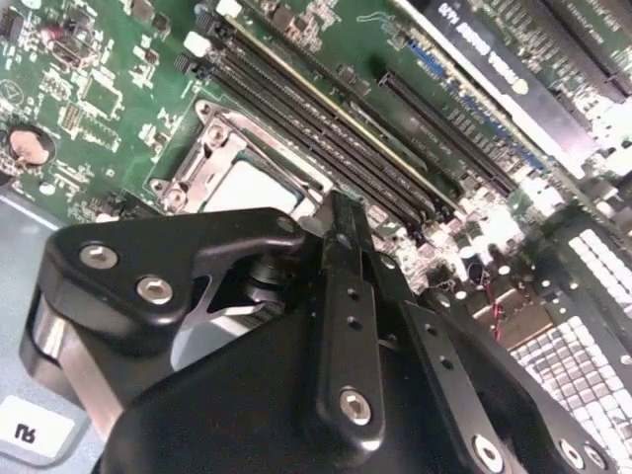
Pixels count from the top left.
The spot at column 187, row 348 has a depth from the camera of 25 cm.
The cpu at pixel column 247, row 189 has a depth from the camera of 21 cm.
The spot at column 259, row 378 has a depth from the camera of 7 cm.
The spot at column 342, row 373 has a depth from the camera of 7 cm.
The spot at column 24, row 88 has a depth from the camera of 20 cm.
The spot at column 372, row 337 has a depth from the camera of 8 cm.
